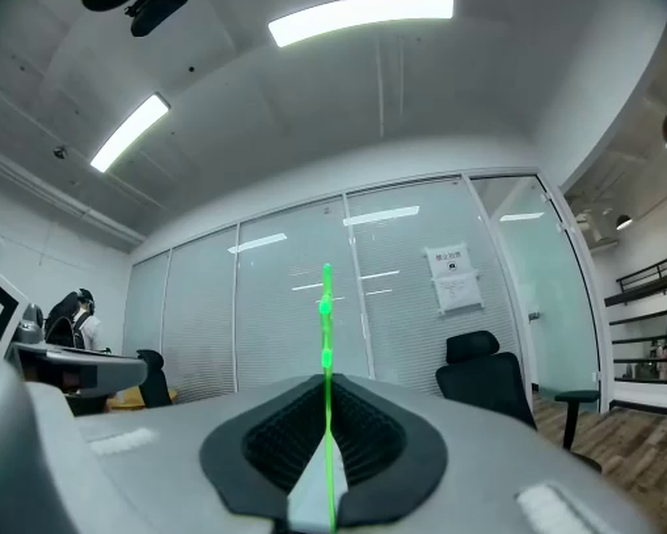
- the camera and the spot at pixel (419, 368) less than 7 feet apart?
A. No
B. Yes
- B
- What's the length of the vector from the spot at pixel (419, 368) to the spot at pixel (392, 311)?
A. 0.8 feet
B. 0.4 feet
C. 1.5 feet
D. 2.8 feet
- C
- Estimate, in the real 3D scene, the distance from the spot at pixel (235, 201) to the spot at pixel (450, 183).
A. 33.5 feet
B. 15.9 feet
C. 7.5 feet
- C
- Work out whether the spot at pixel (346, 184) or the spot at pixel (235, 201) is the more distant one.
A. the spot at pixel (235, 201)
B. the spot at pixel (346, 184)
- A
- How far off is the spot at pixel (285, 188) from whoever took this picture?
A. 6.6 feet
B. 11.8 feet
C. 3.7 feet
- A
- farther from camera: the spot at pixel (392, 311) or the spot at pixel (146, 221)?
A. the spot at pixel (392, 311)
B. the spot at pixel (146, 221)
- B
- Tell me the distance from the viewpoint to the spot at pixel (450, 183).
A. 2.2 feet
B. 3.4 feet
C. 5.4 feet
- C
